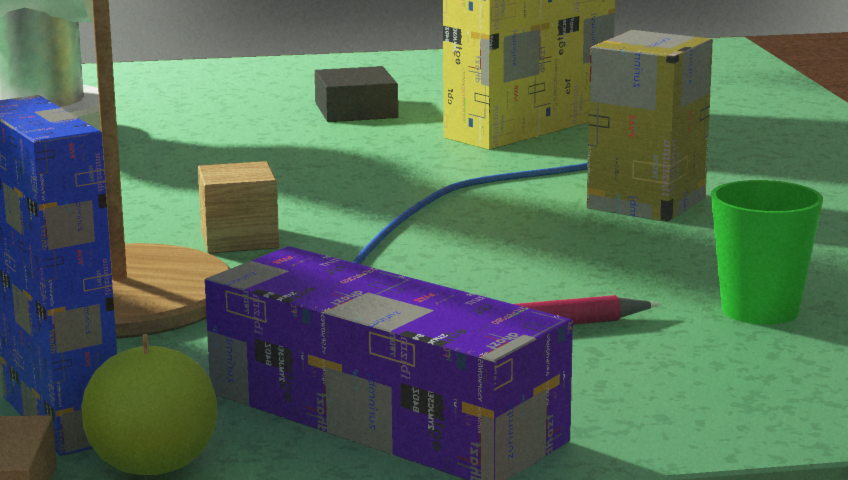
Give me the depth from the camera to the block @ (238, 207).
~1.24 m
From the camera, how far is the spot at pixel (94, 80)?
~1.75 m
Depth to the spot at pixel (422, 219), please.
~1.31 m
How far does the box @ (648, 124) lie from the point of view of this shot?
~1.29 m
